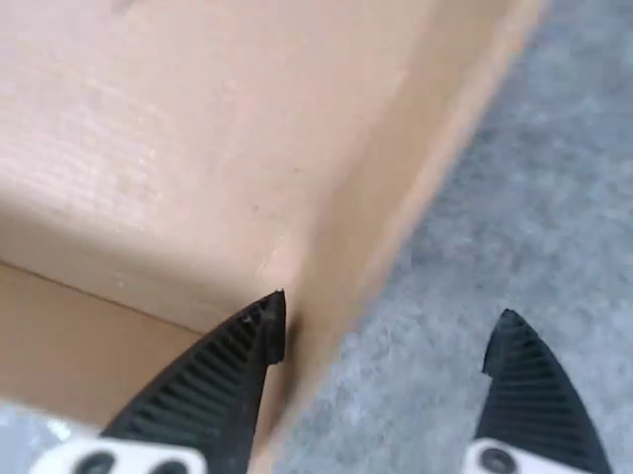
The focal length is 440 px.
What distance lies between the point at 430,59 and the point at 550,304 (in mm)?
93

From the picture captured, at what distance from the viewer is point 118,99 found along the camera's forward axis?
131 mm

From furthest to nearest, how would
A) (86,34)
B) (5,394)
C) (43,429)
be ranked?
(43,429) > (86,34) > (5,394)

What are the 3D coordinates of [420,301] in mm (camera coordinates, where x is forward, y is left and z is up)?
(154, -33, -22)

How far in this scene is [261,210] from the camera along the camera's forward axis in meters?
0.141

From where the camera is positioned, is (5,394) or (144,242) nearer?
(5,394)

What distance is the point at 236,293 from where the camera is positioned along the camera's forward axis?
0.482ft

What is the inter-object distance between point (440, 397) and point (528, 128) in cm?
9.7

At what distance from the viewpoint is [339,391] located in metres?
0.158

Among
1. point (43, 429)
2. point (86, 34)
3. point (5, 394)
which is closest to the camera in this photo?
point (5, 394)

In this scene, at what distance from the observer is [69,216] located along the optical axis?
0.454 ft

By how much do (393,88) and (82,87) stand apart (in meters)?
0.090

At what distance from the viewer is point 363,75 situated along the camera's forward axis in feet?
0.435

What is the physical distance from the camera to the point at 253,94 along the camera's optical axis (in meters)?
0.133

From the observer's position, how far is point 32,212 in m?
0.137

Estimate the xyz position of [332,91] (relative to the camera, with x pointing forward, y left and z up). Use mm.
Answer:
(134, -2, 44)

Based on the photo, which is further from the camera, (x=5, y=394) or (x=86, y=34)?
(x=86, y=34)

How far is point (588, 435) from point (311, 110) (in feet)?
0.350

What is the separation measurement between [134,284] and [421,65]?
11.1cm

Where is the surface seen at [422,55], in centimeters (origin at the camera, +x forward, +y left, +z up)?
(12.7, -2.7, 5.2)

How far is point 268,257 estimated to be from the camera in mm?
145

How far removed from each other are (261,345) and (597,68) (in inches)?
4.93
